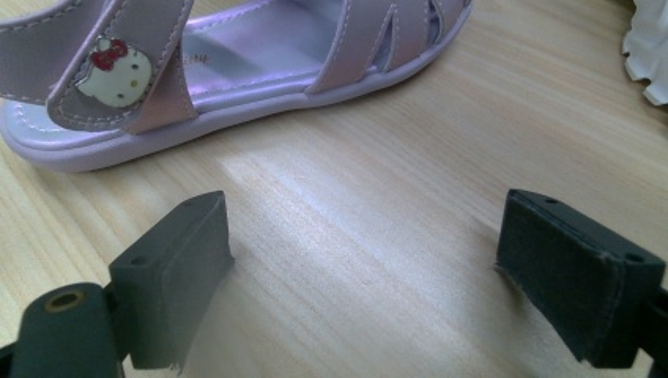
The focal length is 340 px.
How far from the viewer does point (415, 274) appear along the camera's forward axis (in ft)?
0.330

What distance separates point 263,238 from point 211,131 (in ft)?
0.155

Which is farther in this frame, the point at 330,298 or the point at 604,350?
the point at 330,298

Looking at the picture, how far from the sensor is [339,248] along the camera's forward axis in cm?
10.5

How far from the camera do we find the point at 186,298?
67mm

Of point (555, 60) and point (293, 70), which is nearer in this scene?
point (293, 70)

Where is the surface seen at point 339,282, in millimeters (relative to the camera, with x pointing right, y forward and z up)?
(2, 100, -27)

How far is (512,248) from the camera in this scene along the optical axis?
0.084 meters

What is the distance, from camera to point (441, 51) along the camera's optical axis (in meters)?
0.134

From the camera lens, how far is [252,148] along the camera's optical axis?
123mm

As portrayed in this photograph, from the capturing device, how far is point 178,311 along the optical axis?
0.064 metres

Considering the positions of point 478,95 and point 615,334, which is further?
point 478,95

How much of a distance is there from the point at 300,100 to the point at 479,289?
3.30 inches

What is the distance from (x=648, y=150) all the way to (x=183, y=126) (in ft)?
0.529

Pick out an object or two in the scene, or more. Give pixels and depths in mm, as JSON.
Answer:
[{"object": "sandal", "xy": [237, 71], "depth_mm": 121}]

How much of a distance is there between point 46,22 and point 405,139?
103 mm

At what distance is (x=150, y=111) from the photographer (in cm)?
9.9

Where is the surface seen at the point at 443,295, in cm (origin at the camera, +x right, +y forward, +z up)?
(3.1, 9.8, -3.1)
